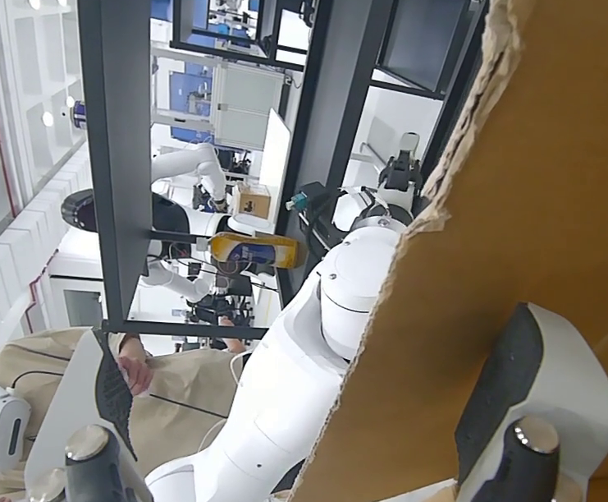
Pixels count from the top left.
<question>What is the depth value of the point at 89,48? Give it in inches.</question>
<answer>19.3</answer>
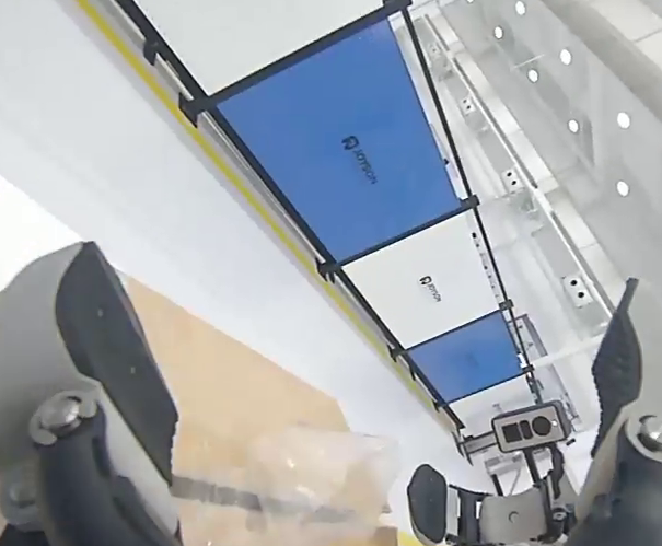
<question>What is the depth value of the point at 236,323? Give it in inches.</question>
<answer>87.0</answer>
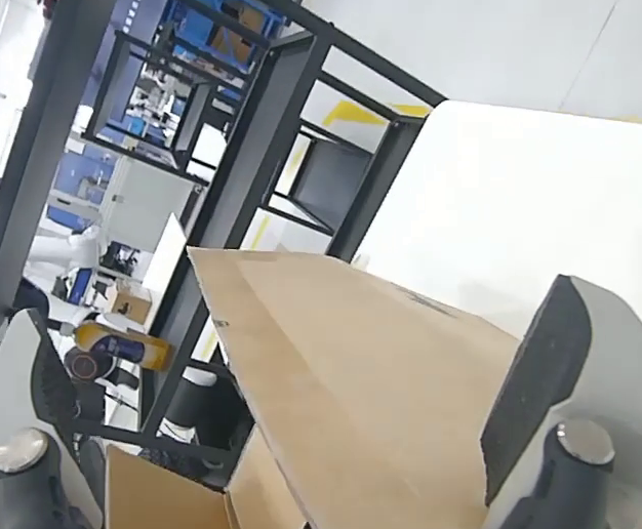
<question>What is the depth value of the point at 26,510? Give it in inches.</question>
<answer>2.7</answer>
